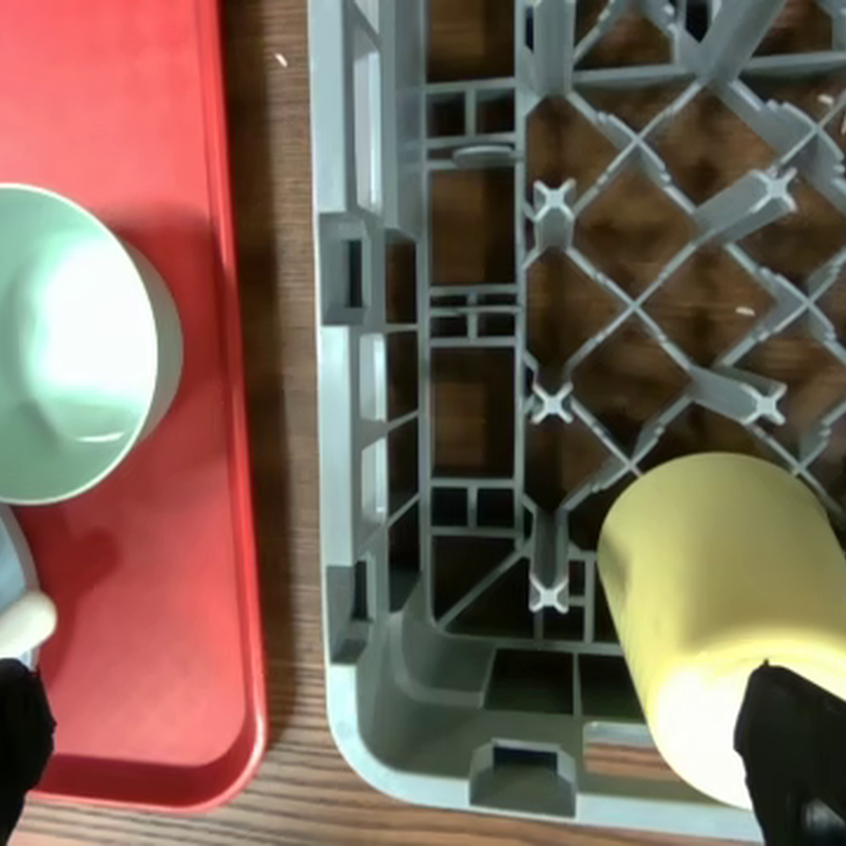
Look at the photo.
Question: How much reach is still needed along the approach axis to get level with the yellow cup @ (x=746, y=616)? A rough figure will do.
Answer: 7 centimetres.

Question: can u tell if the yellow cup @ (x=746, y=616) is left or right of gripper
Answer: Right.

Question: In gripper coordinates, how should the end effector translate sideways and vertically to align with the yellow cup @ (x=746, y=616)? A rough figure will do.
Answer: Right: 9 centimetres, down: 5 centimetres.

